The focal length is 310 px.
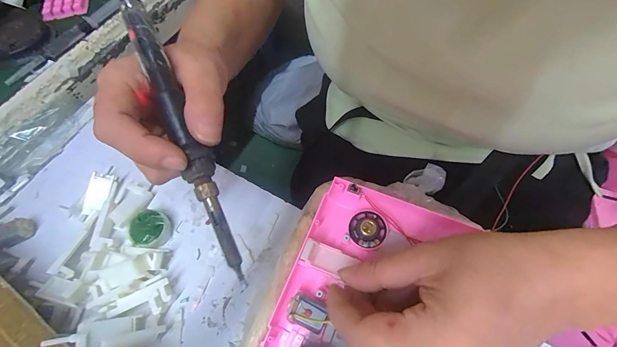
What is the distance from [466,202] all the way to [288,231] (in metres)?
0.183

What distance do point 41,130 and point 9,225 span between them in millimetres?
109

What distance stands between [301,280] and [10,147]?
336 millimetres

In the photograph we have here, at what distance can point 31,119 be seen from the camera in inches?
13.30

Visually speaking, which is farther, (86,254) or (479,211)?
(479,211)

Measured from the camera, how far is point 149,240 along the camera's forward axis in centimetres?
26.9

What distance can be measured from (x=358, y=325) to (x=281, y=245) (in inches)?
4.87

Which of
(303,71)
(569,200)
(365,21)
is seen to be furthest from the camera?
(303,71)

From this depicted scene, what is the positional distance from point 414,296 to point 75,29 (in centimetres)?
50.4

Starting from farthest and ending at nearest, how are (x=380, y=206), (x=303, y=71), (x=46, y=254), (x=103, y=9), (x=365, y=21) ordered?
(x=303, y=71) → (x=103, y=9) → (x=46, y=254) → (x=380, y=206) → (x=365, y=21)

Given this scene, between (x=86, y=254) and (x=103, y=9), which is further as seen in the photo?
(x=103, y=9)

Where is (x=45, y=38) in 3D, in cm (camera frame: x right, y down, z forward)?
(-33.9, -17.4, 40.2)

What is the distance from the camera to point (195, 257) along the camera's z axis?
0.905 feet

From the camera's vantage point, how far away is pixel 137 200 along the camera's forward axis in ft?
0.965

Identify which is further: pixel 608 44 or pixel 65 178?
pixel 65 178

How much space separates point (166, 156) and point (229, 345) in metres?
0.165

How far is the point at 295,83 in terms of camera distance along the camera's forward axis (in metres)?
0.850

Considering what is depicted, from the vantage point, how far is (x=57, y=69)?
366 mm

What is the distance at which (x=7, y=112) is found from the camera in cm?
34.1

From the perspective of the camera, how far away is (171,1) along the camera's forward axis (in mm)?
431

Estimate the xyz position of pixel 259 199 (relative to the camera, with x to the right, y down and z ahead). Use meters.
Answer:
(-0.047, 0.025, 0.302)

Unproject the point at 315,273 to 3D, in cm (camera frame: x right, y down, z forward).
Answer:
(0.5, 7.4, 23.1)

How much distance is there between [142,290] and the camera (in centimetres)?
24.9
